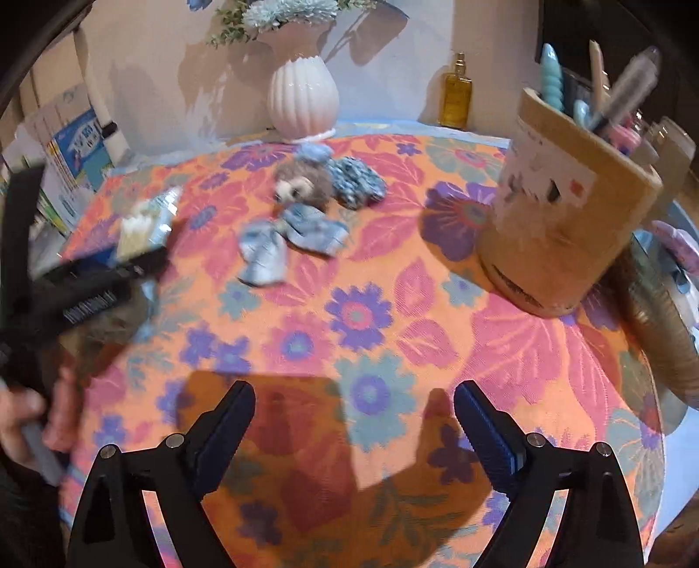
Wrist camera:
### Quick one: depth of pixel <546, 288>?
12.8 centimetres

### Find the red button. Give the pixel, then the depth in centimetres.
red button not found

### For this image, is the camera closer to pixel <460, 200> or not, when compared with pixel <337, 233>?
no

### distance from camera to the plaid bow?
18.1 centimetres

